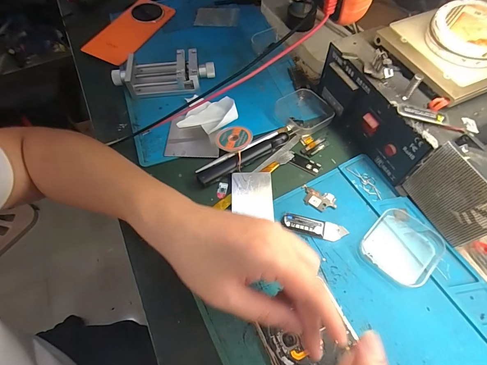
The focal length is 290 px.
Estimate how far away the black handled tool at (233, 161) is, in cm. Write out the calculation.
Edge pixels: (198, 181), (289, 136)
Physical size across the view ≈ 12.2 cm
Size in pixels = √((289 − 198)² + (181 − 136)²) = 102 px
Distance from the camera = focal length × physical size / size in pixels = 290 × 12.2 / 102 = 34.7 cm
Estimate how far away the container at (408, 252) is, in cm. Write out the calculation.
Edge pixels: (370, 227), (434, 269)
Physical size across the view ≈ 7.6 cm
Size in pixels = √((434 − 370)² + (269 − 227)²) = 77 px
Distance from the camera = focal length × physical size / size in pixels = 290 × 7.6 / 77 = 28.6 cm
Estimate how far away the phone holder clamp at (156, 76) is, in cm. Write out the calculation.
Edge pixels: (111, 79), (215, 68)
Physical size across the view ≈ 14.7 cm
Size in pixels = √((215 − 111)² + (79 − 68)²) = 105 px
Distance from the camera = focal length × physical size / size in pixels = 290 × 14.7 / 105 = 40.6 cm
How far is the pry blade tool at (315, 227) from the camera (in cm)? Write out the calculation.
Edge pixels: (282, 217), (345, 235)
Physical size across the view ≈ 6.9 cm
Size in pixels = √((345 − 282)² + (235 − 217)²) = 66 px
Distance from the camera = focal length × physical size / size in pixels = 290 × 6.9 / 66 = 30.3 cm
